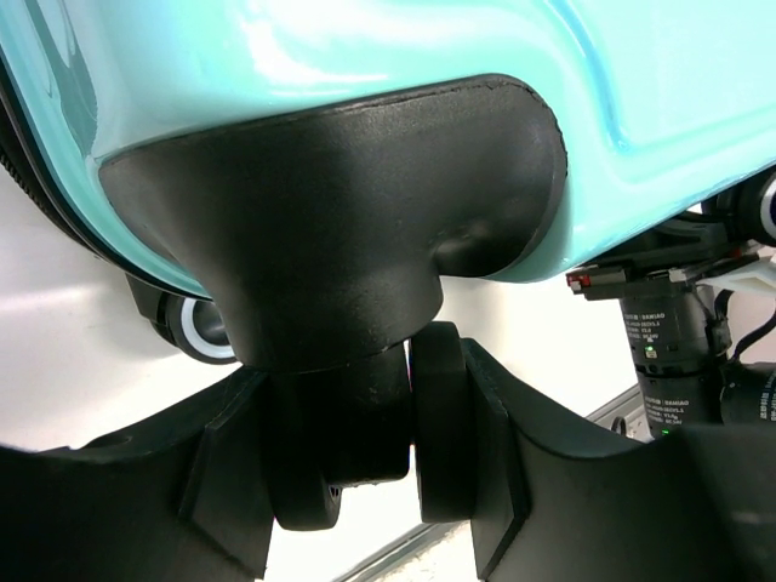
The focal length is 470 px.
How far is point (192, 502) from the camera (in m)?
0.070
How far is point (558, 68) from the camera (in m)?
0.083
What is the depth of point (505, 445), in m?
0.081
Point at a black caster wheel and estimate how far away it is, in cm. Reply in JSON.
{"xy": [445, 467], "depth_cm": 10.5}
